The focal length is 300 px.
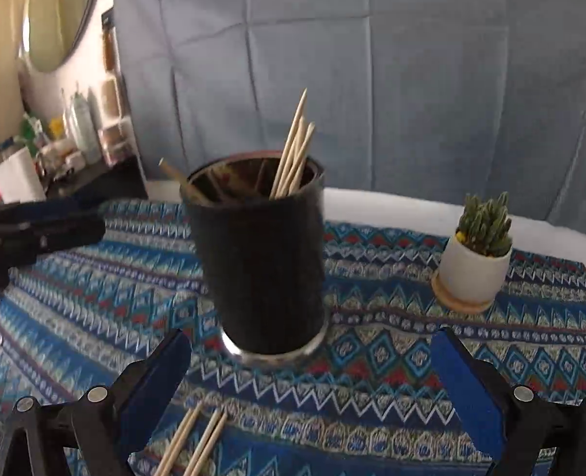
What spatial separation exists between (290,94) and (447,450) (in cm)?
52.1

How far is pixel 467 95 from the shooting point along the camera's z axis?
1.154ft

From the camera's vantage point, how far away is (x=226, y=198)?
25.7 cm

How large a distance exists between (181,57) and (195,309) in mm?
489

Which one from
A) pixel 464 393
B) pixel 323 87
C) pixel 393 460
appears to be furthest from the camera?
pixel 323 87

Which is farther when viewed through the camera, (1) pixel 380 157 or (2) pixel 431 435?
(1) pixel 380 157

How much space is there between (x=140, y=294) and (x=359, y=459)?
0.321 meters

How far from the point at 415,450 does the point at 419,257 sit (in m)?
0.245

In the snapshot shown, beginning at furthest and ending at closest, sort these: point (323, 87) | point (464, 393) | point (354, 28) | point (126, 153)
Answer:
1. point (126, 153)
2. point (323, 87)
3. point (354, 28)
4. point (464, 393)

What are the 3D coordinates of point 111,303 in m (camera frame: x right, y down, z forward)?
(-0.244, 0.085, 0.341)

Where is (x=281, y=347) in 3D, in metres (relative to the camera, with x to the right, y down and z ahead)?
(-0.011, 0.097, 0.253)

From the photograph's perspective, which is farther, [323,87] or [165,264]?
[323,87]

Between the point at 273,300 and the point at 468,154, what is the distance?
0.387 metres

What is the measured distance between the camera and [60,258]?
0.443m

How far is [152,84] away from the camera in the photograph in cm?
55.3

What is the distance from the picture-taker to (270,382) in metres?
0.244

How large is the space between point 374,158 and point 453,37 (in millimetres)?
245

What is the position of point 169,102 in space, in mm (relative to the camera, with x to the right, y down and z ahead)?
(-269, -295, 562)

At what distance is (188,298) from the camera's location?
0.339 meters

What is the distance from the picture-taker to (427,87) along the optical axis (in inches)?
14.71

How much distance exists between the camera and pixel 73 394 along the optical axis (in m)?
0.223

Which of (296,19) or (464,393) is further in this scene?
(296,19)

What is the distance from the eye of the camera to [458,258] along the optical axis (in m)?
0.270
